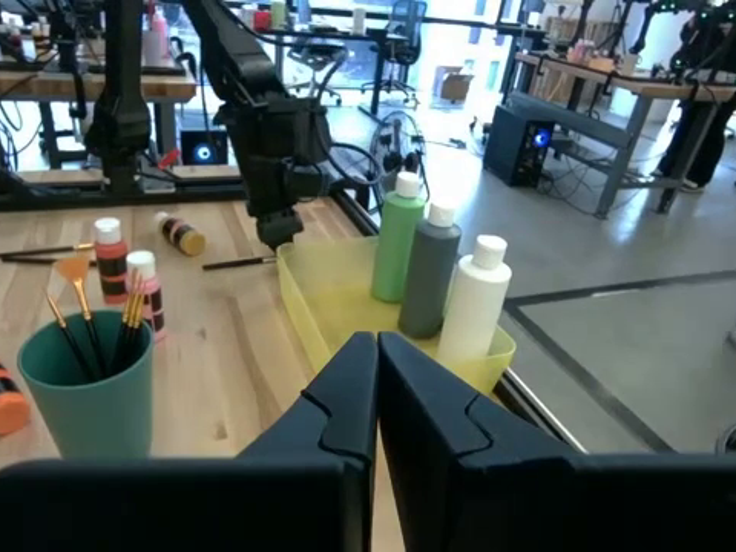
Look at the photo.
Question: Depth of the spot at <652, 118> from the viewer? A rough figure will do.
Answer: 3.4 metres, roughly.

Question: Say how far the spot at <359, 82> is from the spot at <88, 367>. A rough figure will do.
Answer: ~5.0 metres

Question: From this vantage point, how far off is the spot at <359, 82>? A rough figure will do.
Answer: 4.9 metres, roughly.

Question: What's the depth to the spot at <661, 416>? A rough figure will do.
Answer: Roughly 1.8 metres.

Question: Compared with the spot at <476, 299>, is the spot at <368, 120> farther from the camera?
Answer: yep

